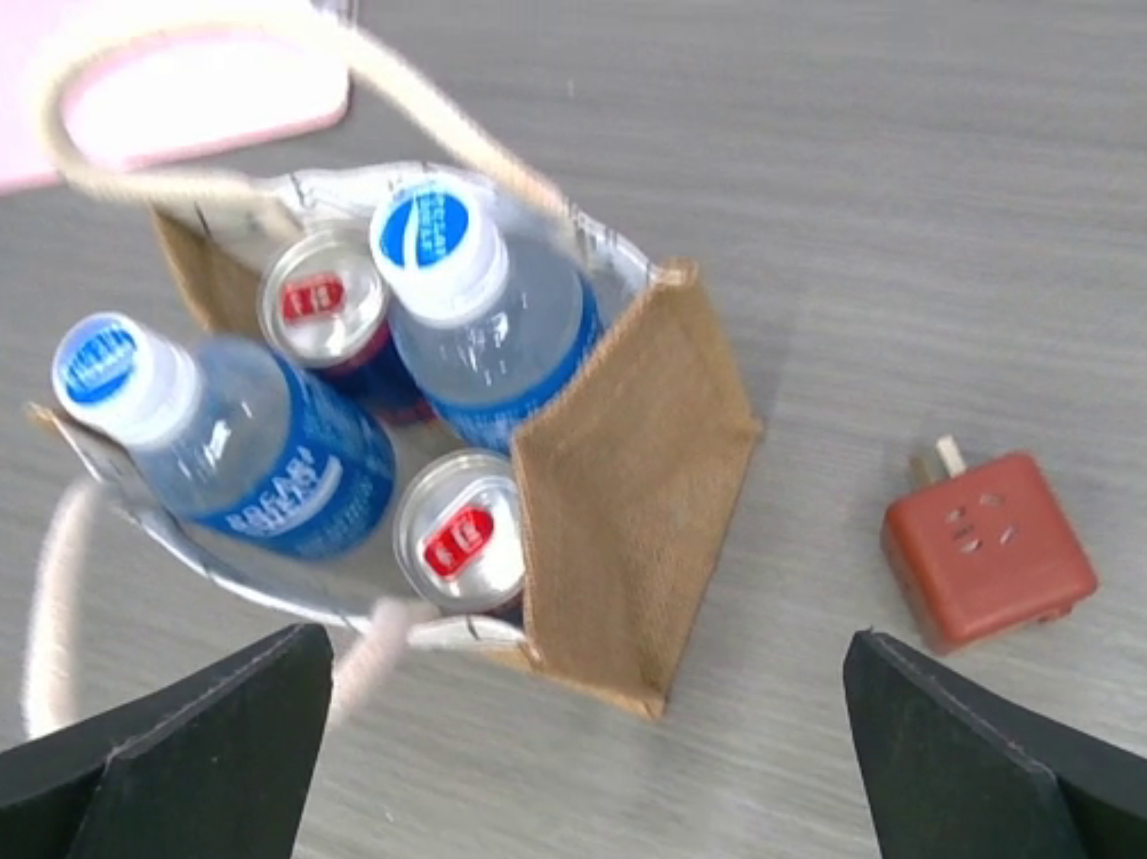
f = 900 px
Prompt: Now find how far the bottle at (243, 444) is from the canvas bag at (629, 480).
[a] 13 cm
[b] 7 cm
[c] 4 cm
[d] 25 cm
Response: [a]

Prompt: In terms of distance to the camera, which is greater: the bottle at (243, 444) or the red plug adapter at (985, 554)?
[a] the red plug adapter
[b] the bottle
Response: [a]

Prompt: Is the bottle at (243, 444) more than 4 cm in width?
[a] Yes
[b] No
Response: [a]

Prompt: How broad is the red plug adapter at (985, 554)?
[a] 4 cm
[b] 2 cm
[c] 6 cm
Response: [c]

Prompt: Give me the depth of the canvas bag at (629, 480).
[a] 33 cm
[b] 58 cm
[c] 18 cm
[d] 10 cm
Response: [a]

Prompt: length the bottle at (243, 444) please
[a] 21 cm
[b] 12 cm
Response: [b]

